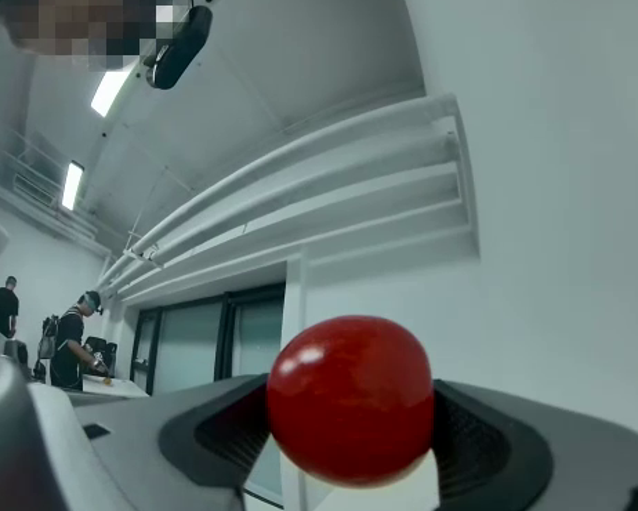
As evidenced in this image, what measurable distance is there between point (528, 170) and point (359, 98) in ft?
6.130

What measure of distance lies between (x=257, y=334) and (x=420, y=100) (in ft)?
5.831

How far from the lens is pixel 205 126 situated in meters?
2.013

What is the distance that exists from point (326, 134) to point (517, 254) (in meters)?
0.831

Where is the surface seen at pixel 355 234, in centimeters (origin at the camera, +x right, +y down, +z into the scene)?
(21.0, -12.6, 119.3)

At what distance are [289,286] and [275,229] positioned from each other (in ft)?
1.405

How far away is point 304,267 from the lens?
1.236 metres

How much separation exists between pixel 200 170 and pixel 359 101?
2063mm

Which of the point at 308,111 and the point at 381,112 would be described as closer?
the point at 381,112

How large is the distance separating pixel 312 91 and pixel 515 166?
1957 mm

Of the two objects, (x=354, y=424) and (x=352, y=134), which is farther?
(x=352, y=134)

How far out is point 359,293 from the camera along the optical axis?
101.1 centimetres

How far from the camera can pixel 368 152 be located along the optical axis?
3.437 feet

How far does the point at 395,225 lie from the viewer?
3.570ft

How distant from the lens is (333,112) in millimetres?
1833

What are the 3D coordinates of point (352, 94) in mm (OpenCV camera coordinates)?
(270, -1527, 1712)

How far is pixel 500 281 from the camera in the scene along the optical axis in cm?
59.8

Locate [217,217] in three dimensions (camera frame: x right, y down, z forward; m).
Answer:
(-0.676, -0.256, 1.349)

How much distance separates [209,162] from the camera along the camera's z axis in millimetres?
2409

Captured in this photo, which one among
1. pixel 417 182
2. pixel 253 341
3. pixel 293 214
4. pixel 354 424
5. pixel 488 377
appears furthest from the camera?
pixel 253 341

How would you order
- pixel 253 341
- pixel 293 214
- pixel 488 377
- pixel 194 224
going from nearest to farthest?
pixel 488 377, pixel 293 214, pixel 253 341, pixel 194 224

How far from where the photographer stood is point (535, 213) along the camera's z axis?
0.344 meters

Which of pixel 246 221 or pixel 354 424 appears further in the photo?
pixel 246 221
